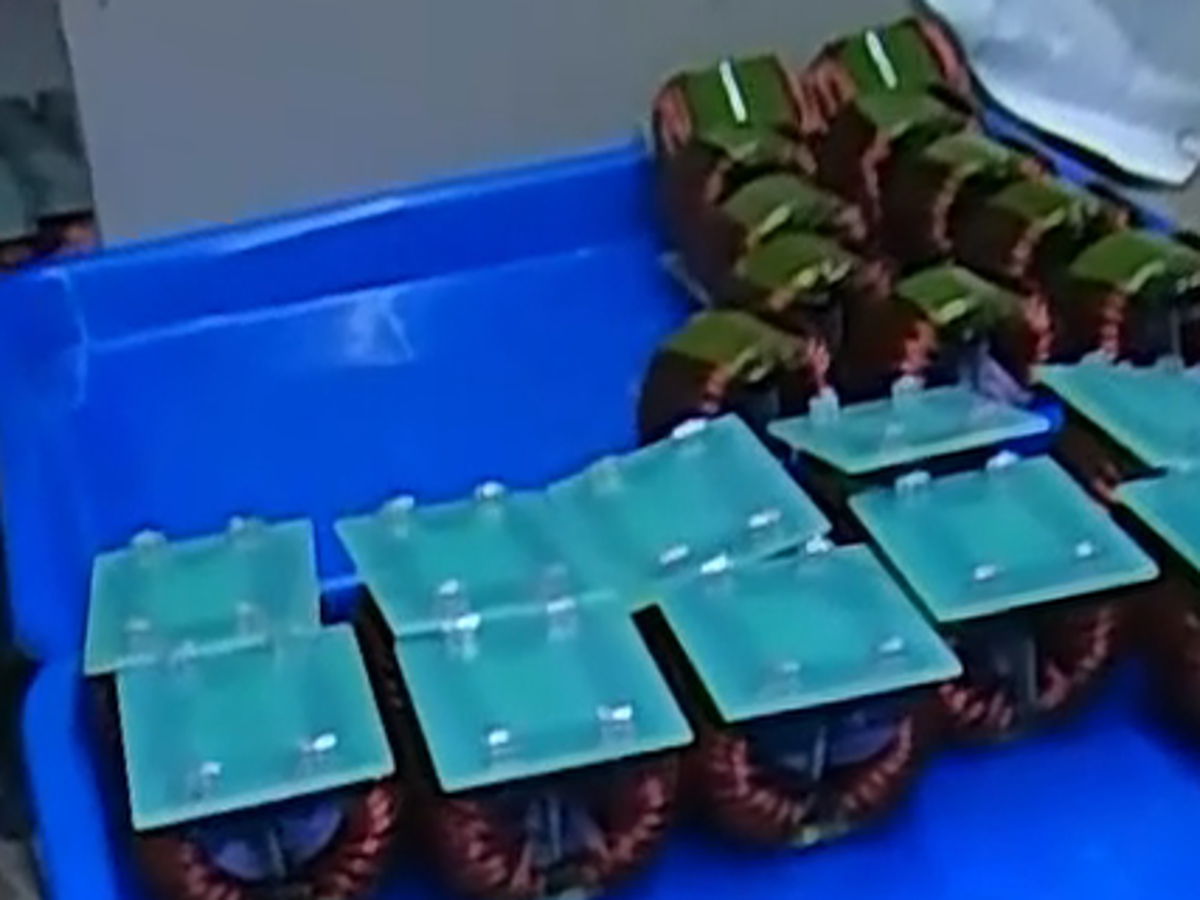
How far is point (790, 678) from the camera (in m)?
0.382
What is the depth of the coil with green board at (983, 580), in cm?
42.2
